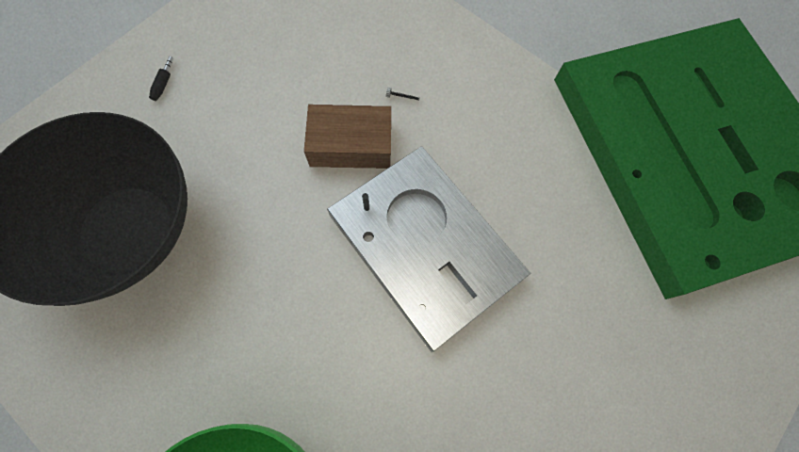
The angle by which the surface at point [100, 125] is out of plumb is 16 degrees.
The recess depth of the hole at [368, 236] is 0.8 centimetres.
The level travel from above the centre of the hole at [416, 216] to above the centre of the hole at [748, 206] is 21.8 centimetres.
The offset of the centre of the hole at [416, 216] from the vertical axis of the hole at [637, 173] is 15.1 centimetres.
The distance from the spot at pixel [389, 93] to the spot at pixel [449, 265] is 13.7 centimetres.
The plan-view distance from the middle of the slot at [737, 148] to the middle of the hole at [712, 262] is 8.8 centimetres.
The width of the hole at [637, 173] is 0.6 centimetres.
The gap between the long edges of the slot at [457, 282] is 0.9 centimetres.
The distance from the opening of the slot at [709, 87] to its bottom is 0.5 centimetres.
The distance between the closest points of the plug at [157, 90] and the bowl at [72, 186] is 5.6 centimetres.
